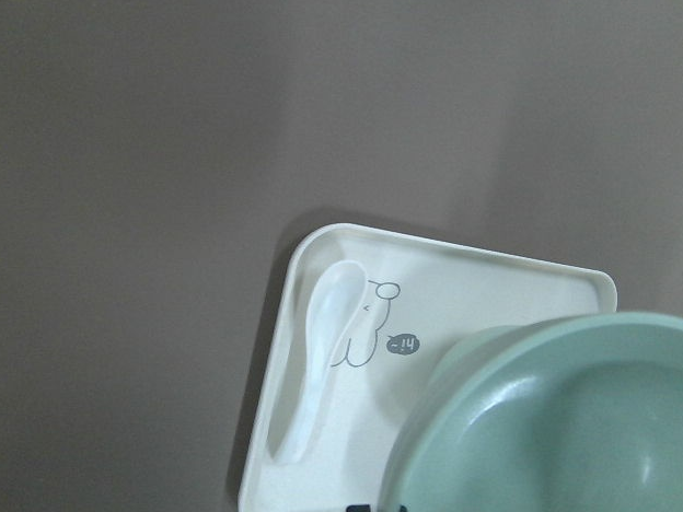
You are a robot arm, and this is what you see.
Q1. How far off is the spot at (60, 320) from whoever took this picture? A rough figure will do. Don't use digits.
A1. two hundred seventy-two millimetres

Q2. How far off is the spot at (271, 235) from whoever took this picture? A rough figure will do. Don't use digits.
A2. three hundred thirteen millimetres

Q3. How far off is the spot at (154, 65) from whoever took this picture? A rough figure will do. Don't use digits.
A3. two hundred sixty-eight millimetres

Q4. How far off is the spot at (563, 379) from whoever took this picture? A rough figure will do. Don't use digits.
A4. one hundred ninety-eight millimetres

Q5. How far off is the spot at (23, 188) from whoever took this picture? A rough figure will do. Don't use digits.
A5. two hundred fifty-three millimetres

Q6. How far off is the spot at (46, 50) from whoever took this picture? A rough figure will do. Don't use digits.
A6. two hundred forty-seven millimetres

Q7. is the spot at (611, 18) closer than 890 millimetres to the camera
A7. yes

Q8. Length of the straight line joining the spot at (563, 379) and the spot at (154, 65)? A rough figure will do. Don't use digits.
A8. two hundred forty-seven millimetres

